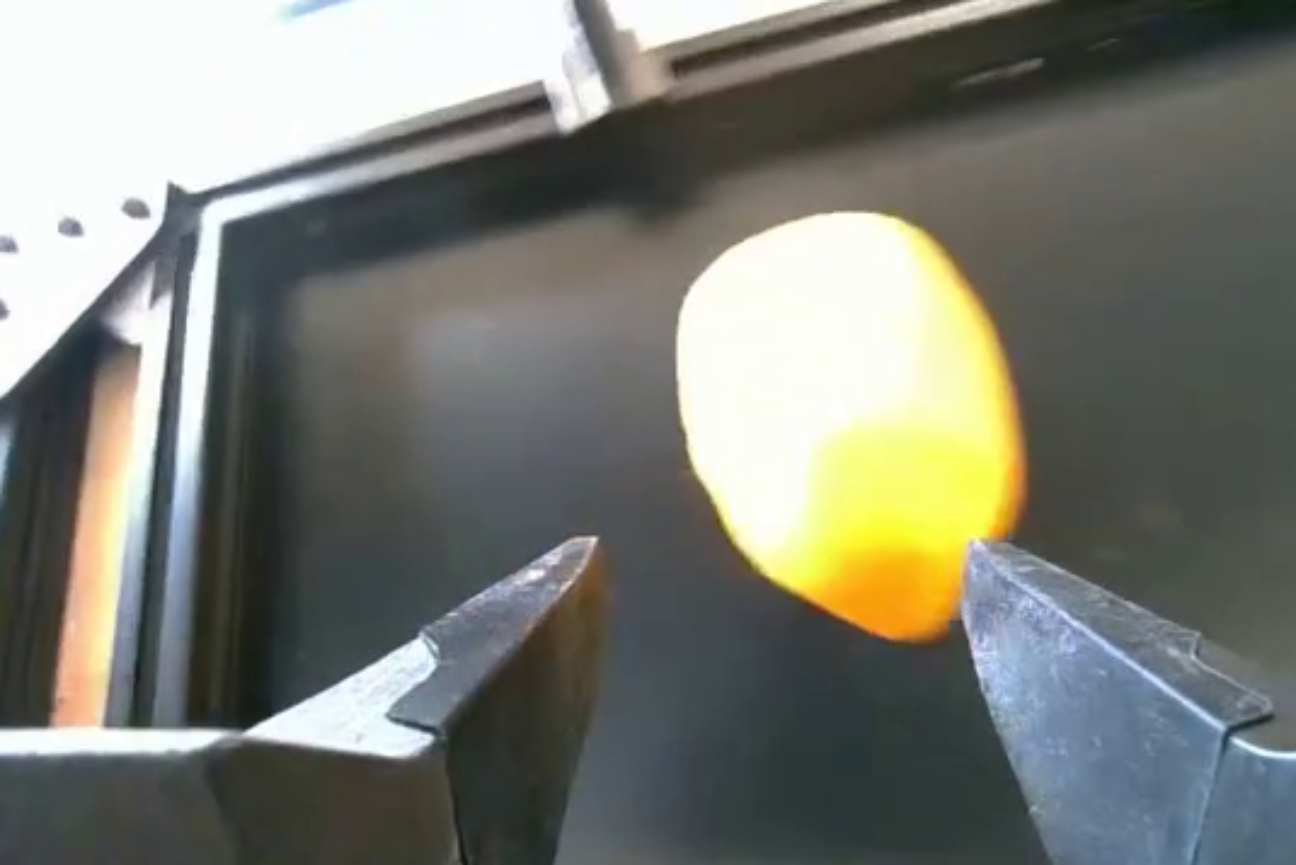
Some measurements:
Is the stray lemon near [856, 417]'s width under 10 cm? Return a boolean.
True
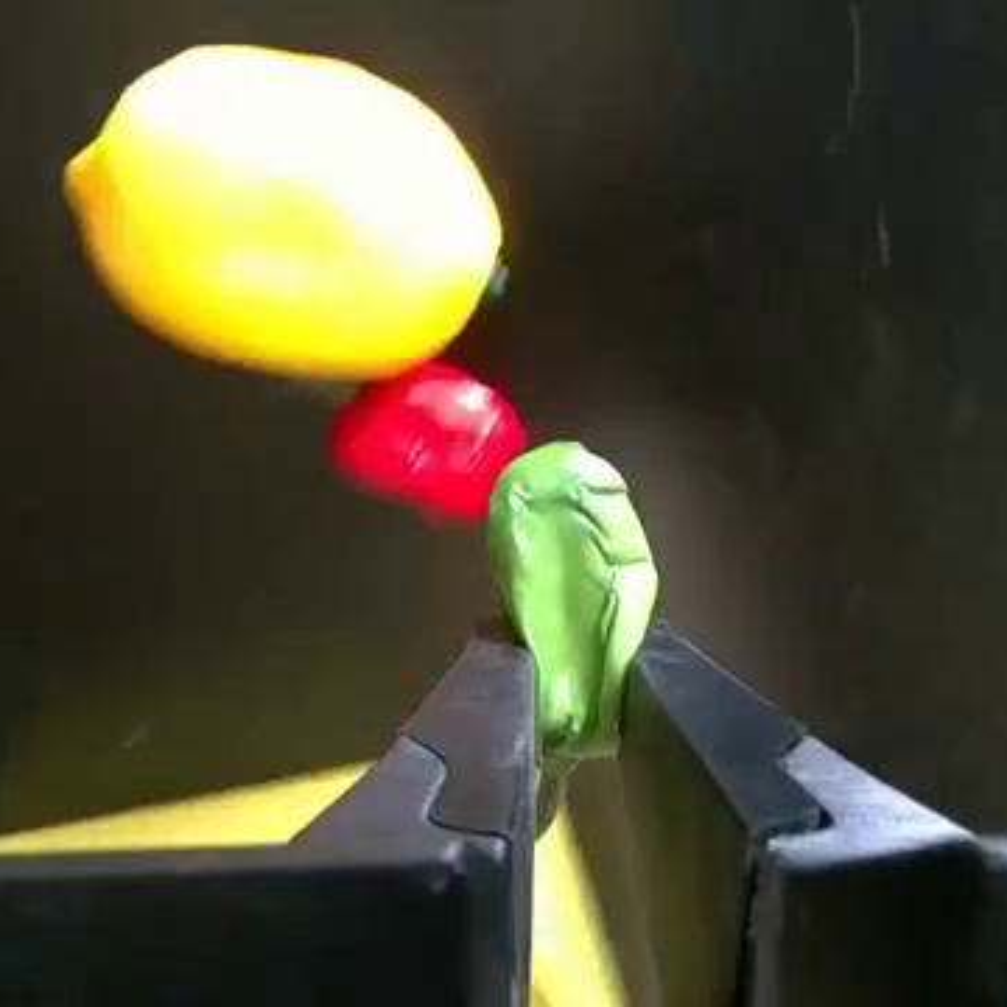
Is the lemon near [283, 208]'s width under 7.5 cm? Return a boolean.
True
